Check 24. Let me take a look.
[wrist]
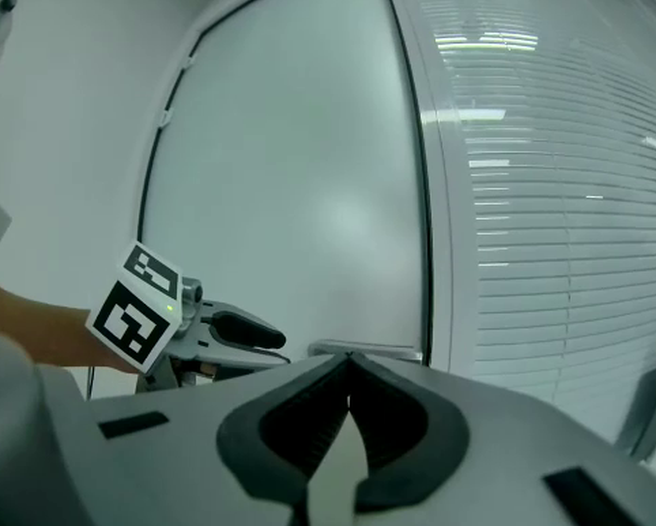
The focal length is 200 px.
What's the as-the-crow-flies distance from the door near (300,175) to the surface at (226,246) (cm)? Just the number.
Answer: 21.2
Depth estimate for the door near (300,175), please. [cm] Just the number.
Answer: 33.9
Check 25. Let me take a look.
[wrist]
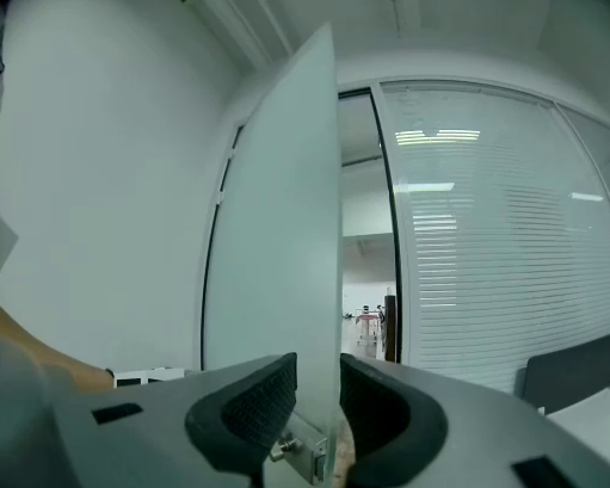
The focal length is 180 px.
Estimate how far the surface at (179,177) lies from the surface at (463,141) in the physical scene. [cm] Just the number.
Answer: 152.8
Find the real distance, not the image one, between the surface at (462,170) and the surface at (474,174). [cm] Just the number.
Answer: 5.0
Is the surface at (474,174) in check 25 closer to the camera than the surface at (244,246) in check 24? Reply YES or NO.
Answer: NO
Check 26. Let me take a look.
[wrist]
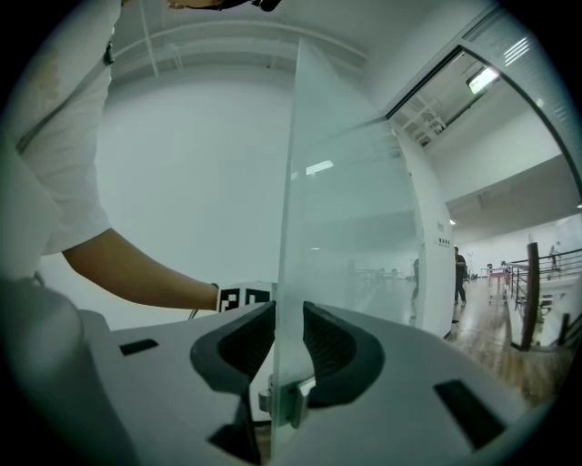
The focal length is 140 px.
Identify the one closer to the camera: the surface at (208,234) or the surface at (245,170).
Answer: surface at (208,234)
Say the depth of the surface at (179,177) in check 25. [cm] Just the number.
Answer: 102.5
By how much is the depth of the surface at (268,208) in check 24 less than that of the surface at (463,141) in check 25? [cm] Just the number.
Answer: 19.2
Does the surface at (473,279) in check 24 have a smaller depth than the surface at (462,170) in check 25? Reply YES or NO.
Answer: YES
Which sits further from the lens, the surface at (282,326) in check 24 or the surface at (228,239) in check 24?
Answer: surface at (228,239) in check 24
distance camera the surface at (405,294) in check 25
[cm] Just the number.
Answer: 49.0
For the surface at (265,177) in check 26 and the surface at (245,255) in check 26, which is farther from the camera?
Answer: surface at (265,177) in check 26
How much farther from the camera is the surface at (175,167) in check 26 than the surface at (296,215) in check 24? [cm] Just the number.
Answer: 28.3
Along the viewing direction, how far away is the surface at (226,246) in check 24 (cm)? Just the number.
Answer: 41.1
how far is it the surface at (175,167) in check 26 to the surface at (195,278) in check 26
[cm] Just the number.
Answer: 64.2
